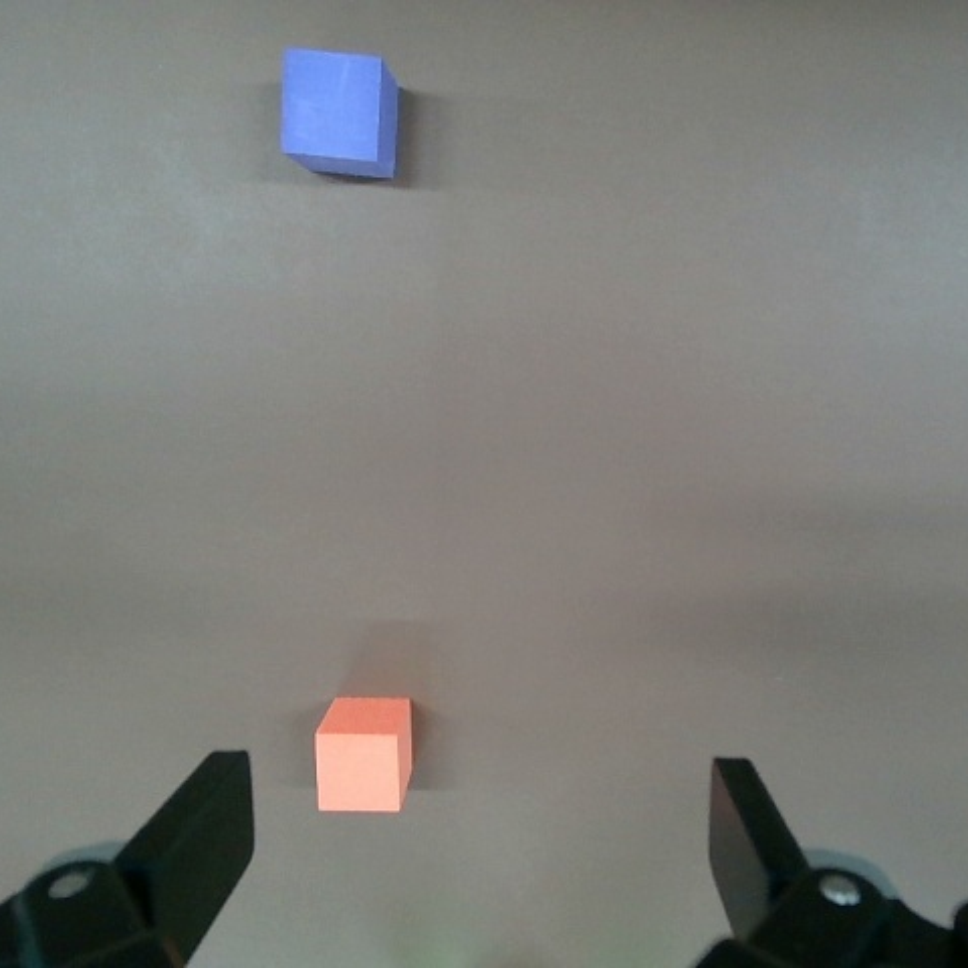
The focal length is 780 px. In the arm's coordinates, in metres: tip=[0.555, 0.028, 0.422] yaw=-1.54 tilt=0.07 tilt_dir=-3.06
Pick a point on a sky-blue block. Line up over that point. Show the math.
Sky-blue block: at (339, 95)
Where the gripper would land: (517, 463)
Gap right in the picture ≈ -0.102 m
Gap up in the picture ≈ 0.236 m
Picture right, in the arm's axes = (cos(yaw), sin(yaw)) = (cos(-1.54), sin(-1.54)) = (0.031, -1.000)
Picture up, in the arm's axes = (-sin(yaw), cos(yaw)) = (1.000, 0.031)
Move = gap right · picture right + gap up · picture up = -0.102 · (0.031, -1.000) + 0.236 · (1.000, 0.031) = (0.233, 0.109) m
Goal = tip + move = (0.555, 0.028) + (0.233, 0.109) = (0.788, 0.137) m
Length of the move = √(0.233² + 0.109²) = 0.257 m
Lined up already (within 0.02 m)? 0.257 ≥ 0.02, so no
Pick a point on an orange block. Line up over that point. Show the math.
Orange block: at (366, 735)
Where the gripper would land: (517, 463)
Gap right in the picture ≈ -0.112 m
Gap up in the picture ≈ -0.190 m
Picture right, in the arm's axes = (cos(yaw), sin(yaw)) = (cos(-1.54), sin(-1.54)) = (0.031, -1.000)
Picture up, in the arm's axes = (-sin(yaw), cos(yaw)) = (1.000, 0.031)
Move = gap right · picture right + gap up · picture up = -0.112 · (0.031, -1.000) + (-0.190) · (1.000, 0.031) = (-0.193, 0.106) m
Goal = tip + move = (0.555, 0.028) + (-0.193, 0.106) = (0.362, 0.134) m
Length of the move = √((-0.193)² + 0.106²) = 0.220 m
Lined up already (within 0.02 m)? 0.220 ≥ 0.02, so no
